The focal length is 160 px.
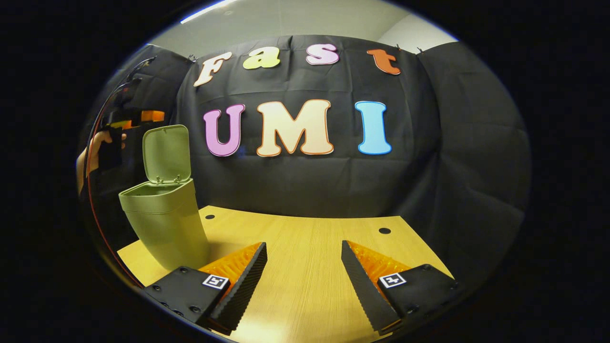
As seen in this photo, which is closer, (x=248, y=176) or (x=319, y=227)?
(x=319, y=227)

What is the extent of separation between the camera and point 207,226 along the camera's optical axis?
50.2 cm

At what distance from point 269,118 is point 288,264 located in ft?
2.216

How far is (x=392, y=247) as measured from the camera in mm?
409

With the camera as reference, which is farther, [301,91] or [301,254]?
[301,91]

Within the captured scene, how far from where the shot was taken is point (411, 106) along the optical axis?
0.570m

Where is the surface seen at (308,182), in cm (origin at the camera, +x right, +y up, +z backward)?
(1.6, -3.3, -69.5)

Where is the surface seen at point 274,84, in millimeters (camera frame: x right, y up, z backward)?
(-152, 529, -635)

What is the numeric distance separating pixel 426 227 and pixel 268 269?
36.44 inches

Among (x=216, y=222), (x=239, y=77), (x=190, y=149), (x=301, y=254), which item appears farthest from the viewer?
(x=190, y=149)

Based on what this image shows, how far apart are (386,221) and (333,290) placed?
1.615 feet

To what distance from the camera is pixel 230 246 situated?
0.415 metres

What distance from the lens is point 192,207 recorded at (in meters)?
0.308

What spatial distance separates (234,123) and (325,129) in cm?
44.7

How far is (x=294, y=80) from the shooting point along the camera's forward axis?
2.078 ft

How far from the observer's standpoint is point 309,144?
66.5 centimetres

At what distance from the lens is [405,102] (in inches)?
22.63

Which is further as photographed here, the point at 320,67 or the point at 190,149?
the point at 190,149

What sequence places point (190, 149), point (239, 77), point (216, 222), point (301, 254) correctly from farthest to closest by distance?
point (190, 149), point (239, 77), point (216, 222), point (301, 254)

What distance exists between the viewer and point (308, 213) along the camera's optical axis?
2.383 feet

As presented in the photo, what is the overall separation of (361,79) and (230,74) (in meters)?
0.740

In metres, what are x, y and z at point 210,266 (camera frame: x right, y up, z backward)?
(-0.076, -0.083, -0.085)

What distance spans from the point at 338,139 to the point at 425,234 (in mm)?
867
